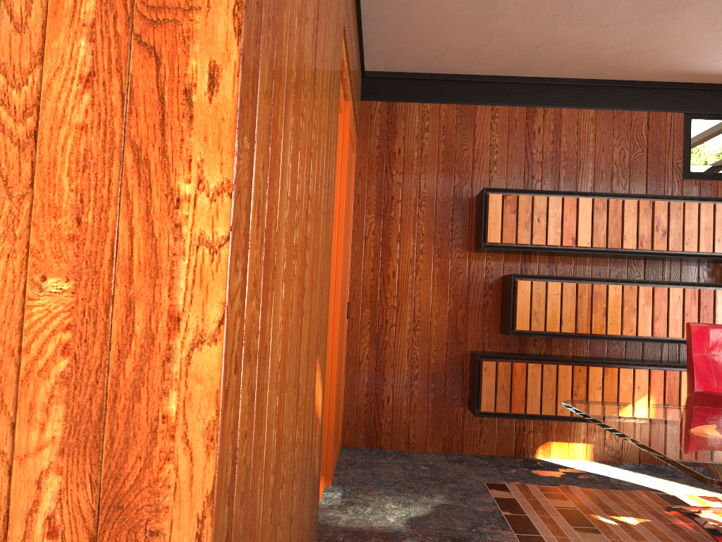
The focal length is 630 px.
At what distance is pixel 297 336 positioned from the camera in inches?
61.7

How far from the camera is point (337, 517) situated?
2.82 m

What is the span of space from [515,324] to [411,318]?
704 mm

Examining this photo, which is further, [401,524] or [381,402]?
[381,402]

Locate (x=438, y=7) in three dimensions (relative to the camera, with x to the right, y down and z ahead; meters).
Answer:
(0.42, -1.42, 3.36)

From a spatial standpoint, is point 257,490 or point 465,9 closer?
point 257,490

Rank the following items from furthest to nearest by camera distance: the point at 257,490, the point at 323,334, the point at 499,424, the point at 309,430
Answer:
the point at 499,424 > the point at 323,334 > the point at 309,430 > the point at 257,490

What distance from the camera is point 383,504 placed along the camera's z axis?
305cm

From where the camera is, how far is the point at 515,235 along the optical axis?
156 inches

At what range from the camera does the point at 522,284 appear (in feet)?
12.9

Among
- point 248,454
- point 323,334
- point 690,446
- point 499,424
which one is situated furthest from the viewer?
point 499,424

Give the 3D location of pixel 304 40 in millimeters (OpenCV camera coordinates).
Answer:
(-130, -527, 1432)

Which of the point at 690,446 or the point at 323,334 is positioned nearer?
the point at 690,446

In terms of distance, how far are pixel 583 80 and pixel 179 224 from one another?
4.06m

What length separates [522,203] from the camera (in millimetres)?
3950

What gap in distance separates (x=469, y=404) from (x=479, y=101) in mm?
2062

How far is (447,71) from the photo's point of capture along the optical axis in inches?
168

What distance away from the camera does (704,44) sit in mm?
3651

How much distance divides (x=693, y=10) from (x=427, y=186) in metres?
1.82

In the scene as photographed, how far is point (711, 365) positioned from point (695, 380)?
25 cm

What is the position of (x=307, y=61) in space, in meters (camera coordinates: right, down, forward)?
(-0.13, -0.50, 1.50)

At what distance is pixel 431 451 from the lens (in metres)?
4.19

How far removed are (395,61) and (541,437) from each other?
8.80 feet
